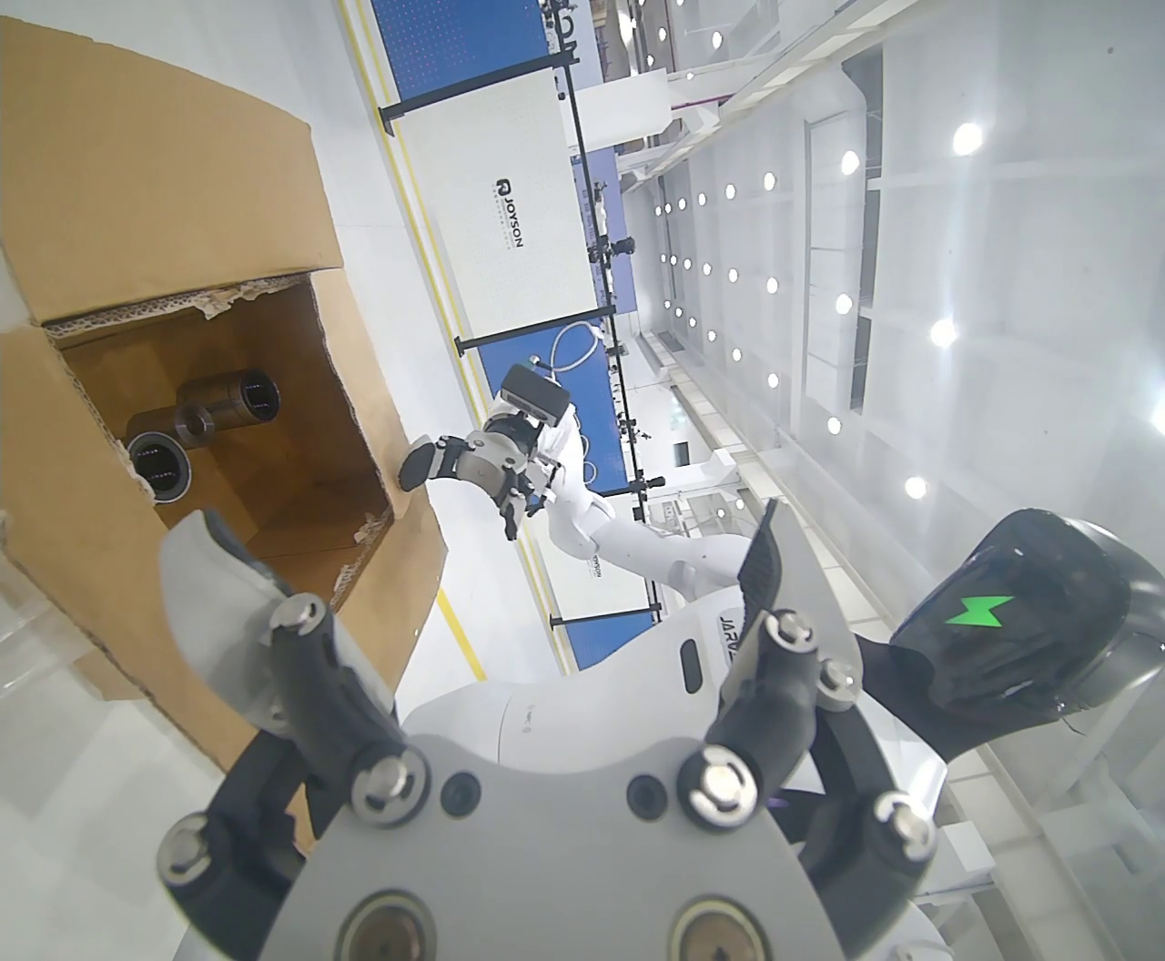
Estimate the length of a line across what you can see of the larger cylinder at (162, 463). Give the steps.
Actual size ≈ 4.8 cm
Opposite edges: (143, 433), (182, 496)
Size in pixels = sqrt((182 - 143)^2 + (496 - 433)^2) = 74 px
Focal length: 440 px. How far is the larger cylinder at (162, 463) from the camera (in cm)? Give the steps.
Distance from the camera = focal length * actual size / size in pixels = 440 * 4.8 / 74 = 28.5 cm
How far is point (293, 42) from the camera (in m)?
1.647
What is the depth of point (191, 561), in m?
0.076
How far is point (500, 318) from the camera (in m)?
3.035
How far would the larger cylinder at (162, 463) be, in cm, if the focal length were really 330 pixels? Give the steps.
Distance from the camera = focal length * actual size / size in pixels = 330 * 4.8 / 74 = 21.4 cm
